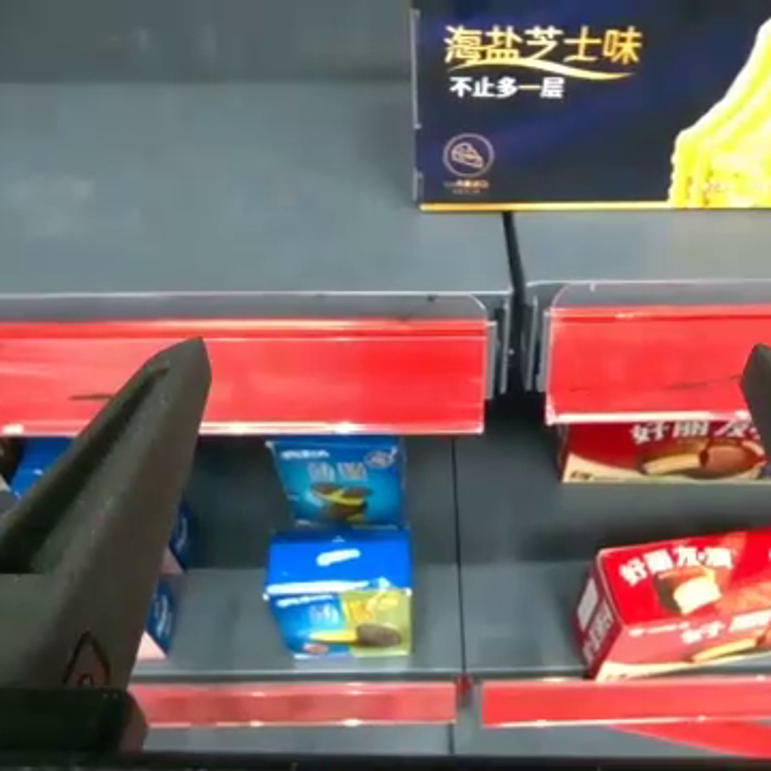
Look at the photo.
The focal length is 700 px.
The estimated width of the blue box at column 337, row 592 is 9.4 cm.
The range from the camera to the blue box at column 337, row 592 is 45.1 cm.
